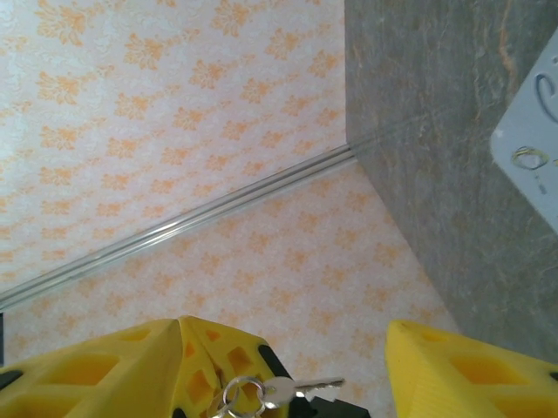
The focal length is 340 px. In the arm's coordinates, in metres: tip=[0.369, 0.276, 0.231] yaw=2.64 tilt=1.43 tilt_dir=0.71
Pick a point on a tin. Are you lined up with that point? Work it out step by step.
Tin: pixel (534, 122)
Going straight down, the gripper lands: right of the picture
Error right in the picture ~ -0.020 m
Error up in the picture ~ -0.069 m
Picture right, in the arm's axes = (cos(yaw), sin(yaw)) = (cos(2.64), sin(2.64)) = (-0.877, 0.481)
Picture up, in the arm's axes = (-sin(yaw), cos(yaw)) = (-0.481, -0.877)
Move = error right * picture right + error up * picture up = -0.020 * (-0.877, 0.481) + (-0.069) * (-0.481, -0.877) = (0.051, 0.051) m
New position = tip + move = (0.369, 0.276) + (0.051, 0.051) = (0.420, 0.327) m
Length of the move = sqrt(0.051**2 + 0.051**2) = 0.072 m
Lined up (within 0.02 m)? 0.072 >= 0.02, so no
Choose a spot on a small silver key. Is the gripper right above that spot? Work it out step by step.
Small silver key: pixel (296, 387)
Going straight down, the gripper lands: right of the picture
Error right in the picture ~ 0.043 m, after correcting for the viewing angle (in raw pixels, the point is left of the landing spot)
Error up in the picture ~ -0.047 m
Picture right, in the arm's axes = (cos(yaw), sin(yaw)) = (cos(2.64), sin(2.64)) = (-0.877, 0.481)
Picture up, in the arm's axes = (-sin(yaw), cos(yaw)) = (-0.481, -0.877)
Move = error right * picture right + error up * picture up = 0.043 * (-0.877, 0.481) + (-0.047) * (-0.481, -0.877) = (-0.015, 0.062) m
New position = tip + move = (0.369, 0.276) + (-0.015, 0.062) = (0.354, 0.338) m
Length of the move = sqrt((-0.015)**2 + 0.062**2) = 0.064 m
Lined up (within 0.02 m)? 0.064 >= 0.02, so no
